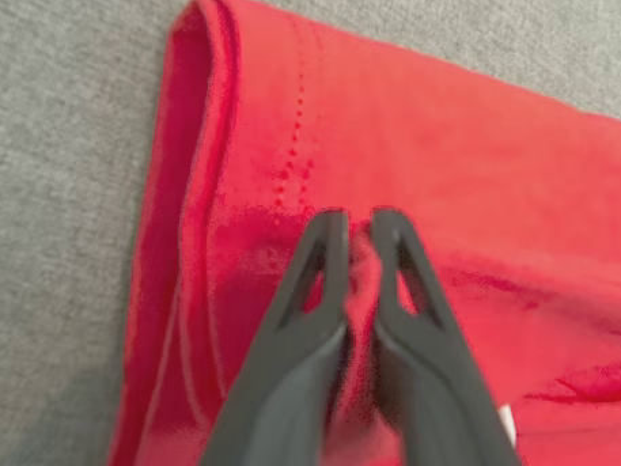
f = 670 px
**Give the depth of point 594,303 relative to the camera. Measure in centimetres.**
17.1 centimetres

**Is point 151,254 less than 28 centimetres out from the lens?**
yes

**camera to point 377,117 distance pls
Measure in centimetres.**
13.2 centimetres

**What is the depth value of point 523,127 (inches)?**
6.3 inches

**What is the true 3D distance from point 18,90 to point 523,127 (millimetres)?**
113 millimetres

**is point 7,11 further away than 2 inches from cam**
yes

